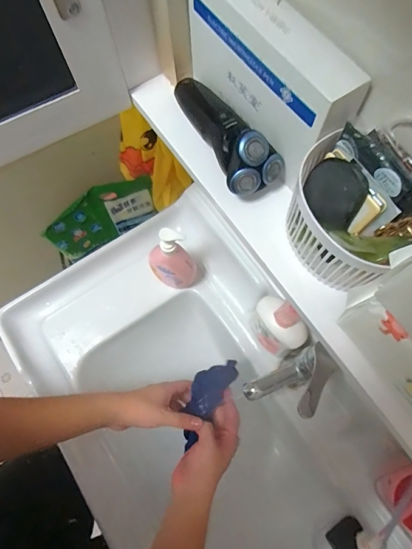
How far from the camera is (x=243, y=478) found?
2.294 feet

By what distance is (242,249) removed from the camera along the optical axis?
2.210ft

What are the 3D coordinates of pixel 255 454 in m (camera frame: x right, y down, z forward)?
(0.102, 0.370, 0.719)

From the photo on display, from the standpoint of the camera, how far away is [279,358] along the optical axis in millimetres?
649

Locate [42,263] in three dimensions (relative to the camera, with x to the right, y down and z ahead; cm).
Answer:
(-49.0, -3.2, 104.9)

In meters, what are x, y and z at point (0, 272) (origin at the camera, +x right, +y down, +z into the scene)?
(-0.581, -0.004, 0.990)

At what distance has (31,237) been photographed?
95.5cm

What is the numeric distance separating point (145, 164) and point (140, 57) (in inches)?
13.04

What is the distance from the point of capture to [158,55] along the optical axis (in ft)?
1.290

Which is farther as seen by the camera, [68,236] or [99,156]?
[99,156]

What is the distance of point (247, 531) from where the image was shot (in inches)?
24.97

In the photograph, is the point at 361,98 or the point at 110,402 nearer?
the point at 361,98

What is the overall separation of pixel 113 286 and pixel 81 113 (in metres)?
0.376

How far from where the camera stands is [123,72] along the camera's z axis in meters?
0.377

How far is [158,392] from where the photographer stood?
0.531 m

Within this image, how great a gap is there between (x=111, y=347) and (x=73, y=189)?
1.490 feet

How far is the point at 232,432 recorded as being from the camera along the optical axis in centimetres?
51.3

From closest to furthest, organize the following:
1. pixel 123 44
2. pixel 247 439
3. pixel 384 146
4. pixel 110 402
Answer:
pixel 384 146
pixel 123 44
pixel 110 402
pixel 247 439

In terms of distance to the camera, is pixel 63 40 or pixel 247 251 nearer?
pixel 63 40

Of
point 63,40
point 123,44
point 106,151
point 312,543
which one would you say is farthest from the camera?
point 106,151

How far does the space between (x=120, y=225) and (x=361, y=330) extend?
2.091ft

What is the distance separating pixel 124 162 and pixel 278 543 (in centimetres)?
78.4

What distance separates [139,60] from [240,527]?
761 mm
